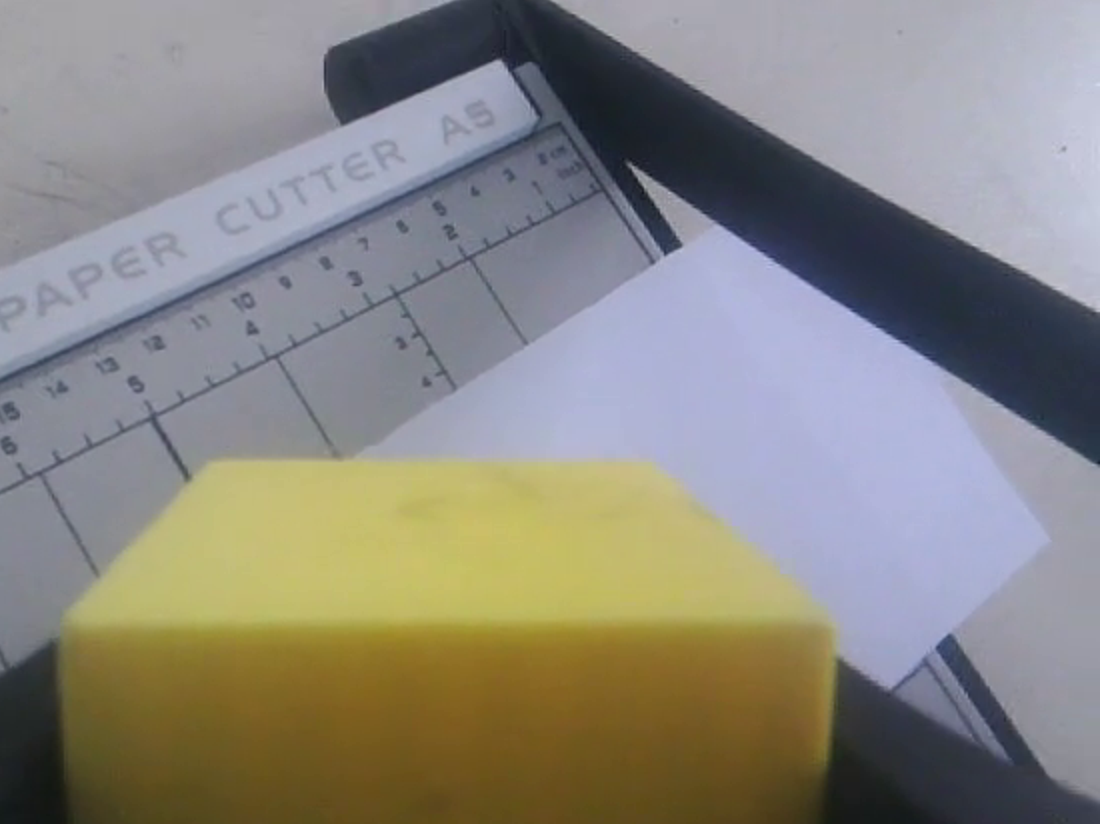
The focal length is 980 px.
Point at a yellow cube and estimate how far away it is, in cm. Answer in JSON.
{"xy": [445, 709], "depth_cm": 8.0}
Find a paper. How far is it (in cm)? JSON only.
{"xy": [715, 369], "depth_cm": 22.7}
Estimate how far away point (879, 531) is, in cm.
22.5
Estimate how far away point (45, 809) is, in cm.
8.1
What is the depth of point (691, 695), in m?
0.082
